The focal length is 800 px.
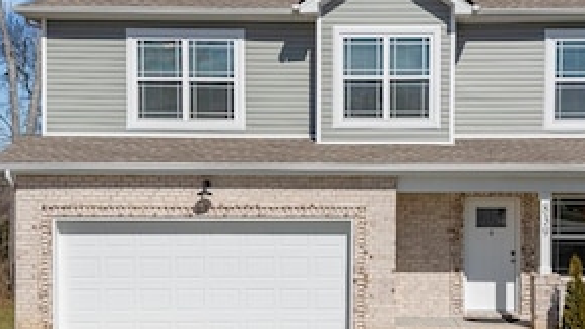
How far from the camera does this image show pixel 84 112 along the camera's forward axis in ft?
47.1

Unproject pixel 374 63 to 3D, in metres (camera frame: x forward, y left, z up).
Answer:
(13.84, -1.43, 1.72)

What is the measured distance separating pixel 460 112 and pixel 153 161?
5386 millimetres

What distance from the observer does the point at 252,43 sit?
561 inches

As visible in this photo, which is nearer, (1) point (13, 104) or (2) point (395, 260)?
(2) point (395, 260)

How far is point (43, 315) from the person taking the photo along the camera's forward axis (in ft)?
43.4

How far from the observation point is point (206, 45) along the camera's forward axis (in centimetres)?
1427

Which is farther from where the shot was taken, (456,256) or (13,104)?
(13,104)

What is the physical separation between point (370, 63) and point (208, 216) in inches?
150

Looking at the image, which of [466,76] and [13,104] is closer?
[466,76]

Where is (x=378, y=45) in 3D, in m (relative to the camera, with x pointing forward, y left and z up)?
(13.80, -1.49, 2.03)

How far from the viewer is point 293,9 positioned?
45.3 ft

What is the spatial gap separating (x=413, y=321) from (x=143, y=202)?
16.3ft

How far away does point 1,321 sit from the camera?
66.3 ft

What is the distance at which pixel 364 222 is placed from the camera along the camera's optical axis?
13178 mm

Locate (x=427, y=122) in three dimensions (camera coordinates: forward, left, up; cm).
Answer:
(1372, -233, 72)

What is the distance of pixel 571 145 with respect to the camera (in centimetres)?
1348

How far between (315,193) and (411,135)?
2.00m

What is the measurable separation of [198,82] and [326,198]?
313 cm

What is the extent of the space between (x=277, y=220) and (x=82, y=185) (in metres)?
3.21

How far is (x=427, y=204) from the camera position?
1445cm
